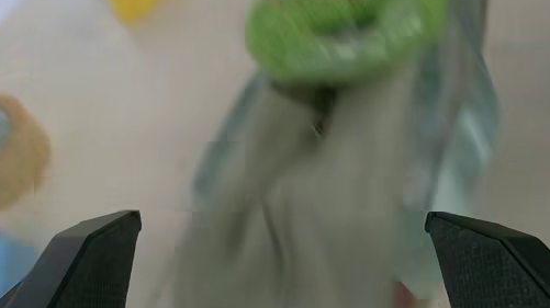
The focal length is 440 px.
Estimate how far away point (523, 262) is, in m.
0.070
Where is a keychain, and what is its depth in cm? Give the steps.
Position in the image: (350, 24)
Edge pixels: (249, 50), (446, 12)
Size in pixels = sqrt((446 - 249)**2 + (50 - 12)**2) = 201 px
Physical size ~ 7.1 cm
Depth = focal length * physical size / size in pixels = 440 * 7.1 / 201 = 15.5 cm
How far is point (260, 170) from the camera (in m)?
0.155
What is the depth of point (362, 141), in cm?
14.4
